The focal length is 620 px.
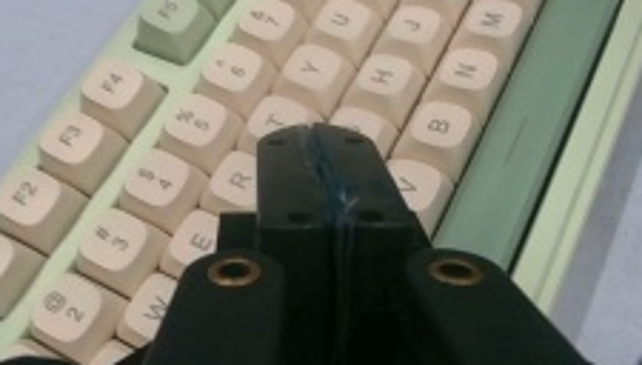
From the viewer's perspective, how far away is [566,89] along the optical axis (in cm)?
16.0

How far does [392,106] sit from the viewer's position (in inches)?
6.36

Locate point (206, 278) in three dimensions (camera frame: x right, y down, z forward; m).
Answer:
(-0.014, 0.012, 0.077)

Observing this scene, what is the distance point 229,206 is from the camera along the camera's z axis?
15.0 centimetres

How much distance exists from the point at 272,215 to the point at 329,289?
1.3 cm

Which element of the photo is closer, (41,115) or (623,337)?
(623,337)

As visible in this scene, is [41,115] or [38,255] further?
[41,115]

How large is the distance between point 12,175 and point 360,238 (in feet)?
0.348

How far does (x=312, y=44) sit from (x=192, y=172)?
0.051 metres

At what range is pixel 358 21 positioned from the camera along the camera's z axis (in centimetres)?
17.6

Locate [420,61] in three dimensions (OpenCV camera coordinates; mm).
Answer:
(26, -32, 169)

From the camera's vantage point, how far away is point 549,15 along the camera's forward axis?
0.173 meters

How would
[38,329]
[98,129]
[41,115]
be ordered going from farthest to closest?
1. [41,115]
2. [98,129]
3. [38,329]

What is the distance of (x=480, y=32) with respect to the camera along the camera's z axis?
170mm

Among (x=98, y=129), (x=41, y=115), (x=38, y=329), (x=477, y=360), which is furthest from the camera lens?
(x=41, y=115)

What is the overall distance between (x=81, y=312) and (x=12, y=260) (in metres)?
0.023

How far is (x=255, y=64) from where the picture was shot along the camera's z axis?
168 millimetres

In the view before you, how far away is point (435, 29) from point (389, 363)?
0.357 feet

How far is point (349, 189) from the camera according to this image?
0.317 ft

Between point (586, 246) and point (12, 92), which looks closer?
point (586, 246)

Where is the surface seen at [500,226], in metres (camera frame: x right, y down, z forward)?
(0.040, 0.010, 0.142)

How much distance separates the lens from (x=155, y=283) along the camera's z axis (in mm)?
140
